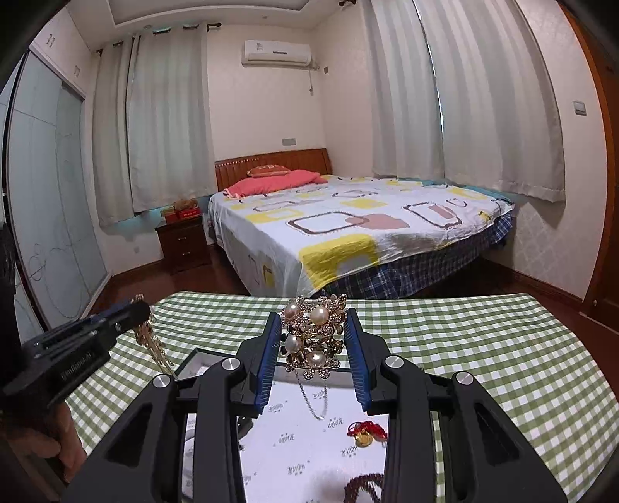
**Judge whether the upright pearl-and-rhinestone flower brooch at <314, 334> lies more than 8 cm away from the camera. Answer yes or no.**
yes

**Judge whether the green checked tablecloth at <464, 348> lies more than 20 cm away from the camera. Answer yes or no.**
yes

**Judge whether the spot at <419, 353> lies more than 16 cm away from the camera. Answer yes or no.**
yes

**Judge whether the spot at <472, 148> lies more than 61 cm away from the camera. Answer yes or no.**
yes

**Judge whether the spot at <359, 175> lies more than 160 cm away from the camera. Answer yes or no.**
yes

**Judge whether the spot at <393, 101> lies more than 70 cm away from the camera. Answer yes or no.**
yes

